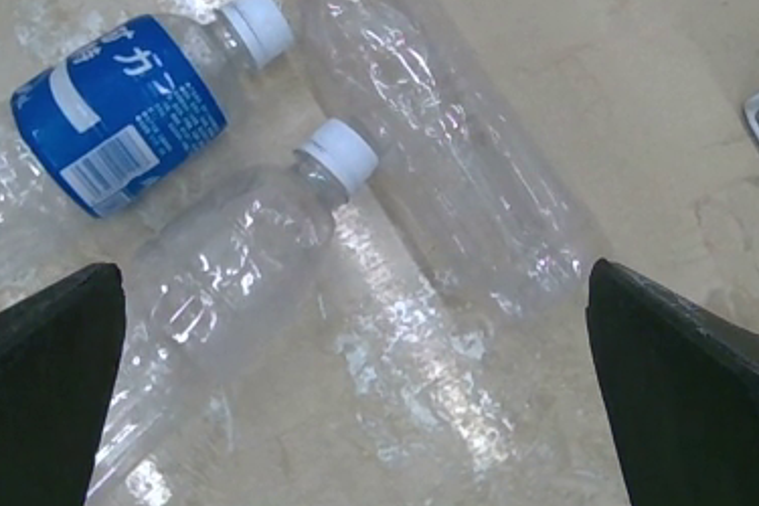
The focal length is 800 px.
Query: Is the horizontal gap from the blue-labelled bottle at (x=114, y=122) to the left edge bigger than half the image width?
Result: no
Query: If the blue-labelled bottle at (x=114, y=122) were shoved to the left across the picture, would it head toward the middle or the edge?
Result: the edge
